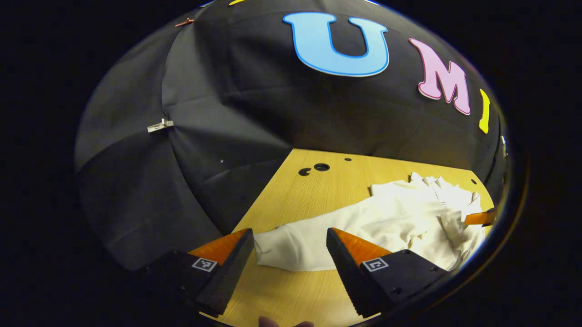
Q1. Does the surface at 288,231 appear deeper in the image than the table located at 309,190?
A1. No

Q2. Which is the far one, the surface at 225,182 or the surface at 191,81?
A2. surface at 225,182

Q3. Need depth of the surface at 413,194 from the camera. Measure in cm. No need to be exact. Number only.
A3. 31

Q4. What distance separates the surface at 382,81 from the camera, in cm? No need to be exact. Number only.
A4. 30

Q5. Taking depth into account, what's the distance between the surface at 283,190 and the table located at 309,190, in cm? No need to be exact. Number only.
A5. 7

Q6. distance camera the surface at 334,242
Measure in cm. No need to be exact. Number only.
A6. 11

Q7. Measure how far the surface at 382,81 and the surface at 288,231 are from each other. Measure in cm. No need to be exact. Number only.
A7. 51

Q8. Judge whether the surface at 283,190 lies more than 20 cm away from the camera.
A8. Yes

